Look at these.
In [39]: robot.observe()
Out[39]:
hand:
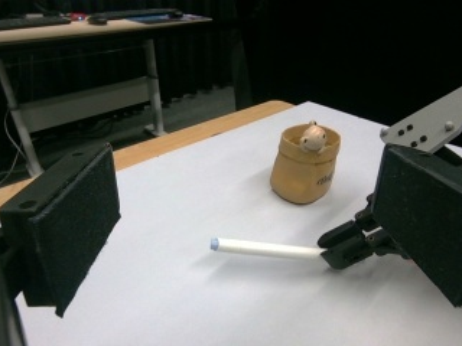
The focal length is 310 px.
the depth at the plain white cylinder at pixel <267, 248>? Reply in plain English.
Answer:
29.6 cm or so.
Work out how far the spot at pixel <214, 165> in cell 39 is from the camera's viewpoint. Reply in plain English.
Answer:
Around 48.7 cm.
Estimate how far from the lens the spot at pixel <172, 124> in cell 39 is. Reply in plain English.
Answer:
The camera is 223.0 cm from the spot at pixel <172, 124> in cell 39.
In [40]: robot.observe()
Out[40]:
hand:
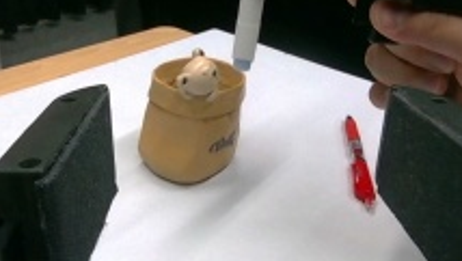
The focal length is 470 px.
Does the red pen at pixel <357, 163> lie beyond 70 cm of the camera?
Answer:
no
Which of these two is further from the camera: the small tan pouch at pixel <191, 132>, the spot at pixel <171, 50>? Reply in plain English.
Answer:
That's the spot at pixel <171, 50>.
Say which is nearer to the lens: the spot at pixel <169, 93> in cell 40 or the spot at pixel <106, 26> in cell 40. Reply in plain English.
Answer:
The spot at pixel <169, 93> in cell 40 is nearer.
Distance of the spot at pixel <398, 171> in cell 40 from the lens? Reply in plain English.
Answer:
Roughly 11.2 cm.
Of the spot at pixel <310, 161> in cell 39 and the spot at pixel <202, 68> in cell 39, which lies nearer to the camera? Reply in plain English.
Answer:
The spot at pixel <310, 161> in cell 39 is nearer the lens.
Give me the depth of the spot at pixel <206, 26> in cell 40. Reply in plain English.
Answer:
The camera is 148.2 cm from the spot at pixel <206, 26> in cell 40.
